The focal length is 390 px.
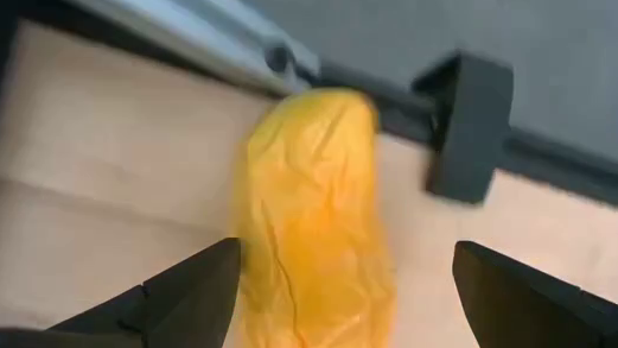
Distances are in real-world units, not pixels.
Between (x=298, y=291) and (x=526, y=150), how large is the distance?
12.2 centimetres

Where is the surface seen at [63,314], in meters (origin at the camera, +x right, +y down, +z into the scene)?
(-0.092, 0.053, 0.143)

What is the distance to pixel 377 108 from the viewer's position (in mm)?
156

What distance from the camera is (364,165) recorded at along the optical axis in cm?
11.5

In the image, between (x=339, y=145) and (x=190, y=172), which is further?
(x=190, y=172)

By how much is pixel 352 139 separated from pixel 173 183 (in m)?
0.07

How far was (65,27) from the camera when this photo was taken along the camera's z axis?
0.14 m

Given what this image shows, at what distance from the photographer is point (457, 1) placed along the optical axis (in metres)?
0.75

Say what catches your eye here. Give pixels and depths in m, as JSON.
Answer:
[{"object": "long yellow-orange fruit", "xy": [316, 245], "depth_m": 0.107}]

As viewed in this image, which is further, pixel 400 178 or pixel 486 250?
pixel 400 178

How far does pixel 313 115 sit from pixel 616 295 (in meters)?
0.17

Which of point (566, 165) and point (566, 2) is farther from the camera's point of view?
point (566, 2)

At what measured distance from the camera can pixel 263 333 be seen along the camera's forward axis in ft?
0.34

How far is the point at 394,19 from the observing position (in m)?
0.73

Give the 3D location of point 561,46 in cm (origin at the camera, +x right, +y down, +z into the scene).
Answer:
(52.1, -26.1, 78.6)

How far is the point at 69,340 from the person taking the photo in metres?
0.04

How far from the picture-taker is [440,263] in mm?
161

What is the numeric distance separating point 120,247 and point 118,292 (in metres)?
0.02
